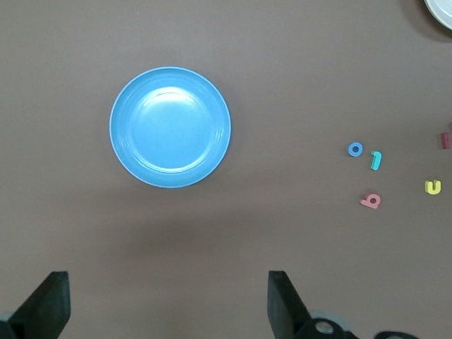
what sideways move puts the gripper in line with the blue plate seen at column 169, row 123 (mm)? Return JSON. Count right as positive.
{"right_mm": -26}
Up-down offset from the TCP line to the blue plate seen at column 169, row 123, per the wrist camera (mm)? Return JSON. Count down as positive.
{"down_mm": -73}
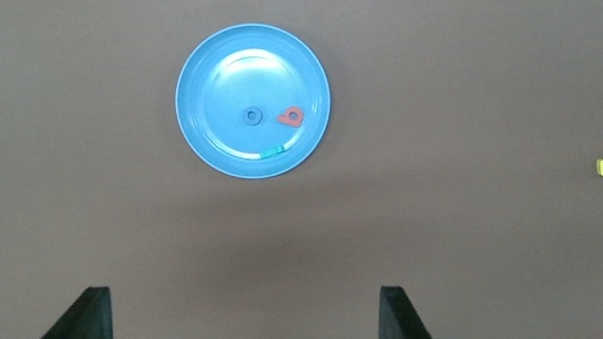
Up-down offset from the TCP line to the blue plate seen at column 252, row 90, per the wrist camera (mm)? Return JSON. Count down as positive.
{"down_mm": -68}
